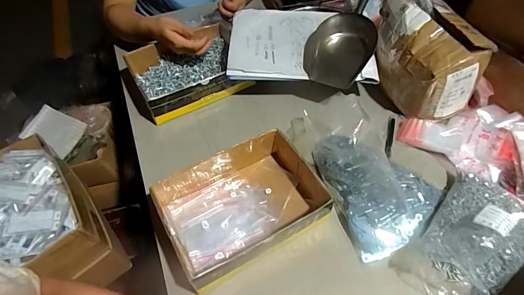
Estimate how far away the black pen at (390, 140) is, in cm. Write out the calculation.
Edge pixels: (392, 117), (387, 158)
Actual span across the line of sight ≈ 8.4 cm
Apparent span = √((392 − 387)² + (158 − 117)²) = 41 px
Focal length ≈ 330 px
Depth = focal length × actual span ÷ apparent span = 330 × 8.4 ÷ 41 = 67.6 cm
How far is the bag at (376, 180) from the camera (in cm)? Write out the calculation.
Edge pixels: (331, 96), (416, 237)
Actual span across the line of sight ≈ 30.5 cm
Apparent span = √((416 − 331)² + (237 − 96)²) = 165 px
Depth = focal length × actual span ÷ apparent span = 330 × 30.5 ÷ 165 = 61.0 cm
